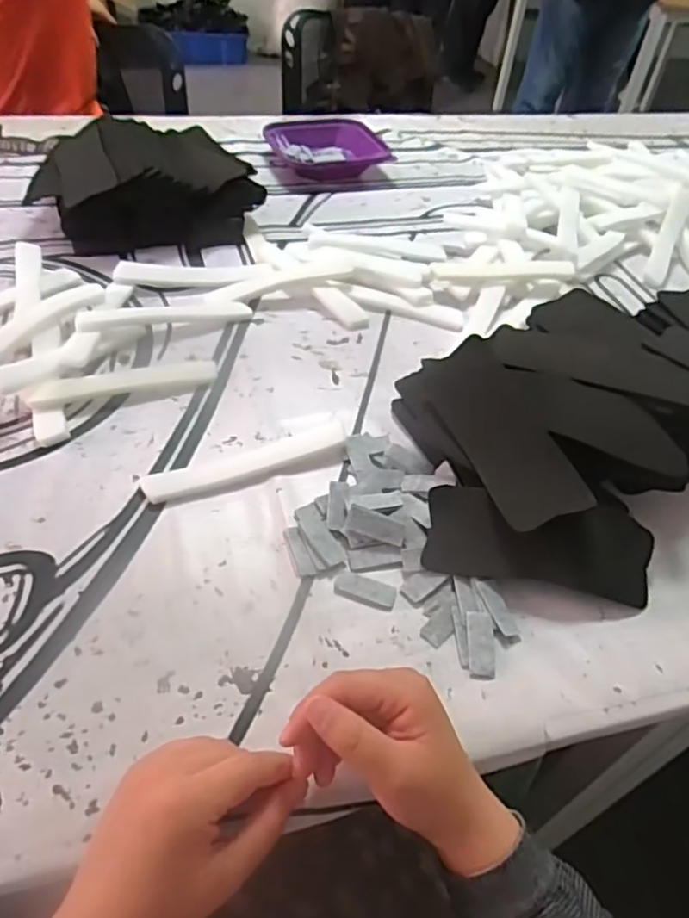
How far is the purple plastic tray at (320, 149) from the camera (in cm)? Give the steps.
Edge pixels: (271, 149), (390, 150)
True size ~ 19.9 cm
Size in the image = sqrt((390 - 271)**2 + (150 - 149)**2) = 119 px
Focal length ~ 630 px
Distance from the camera = focal length * true size / size in the image = 630 * 19.9 / 119 = 105.4 cm
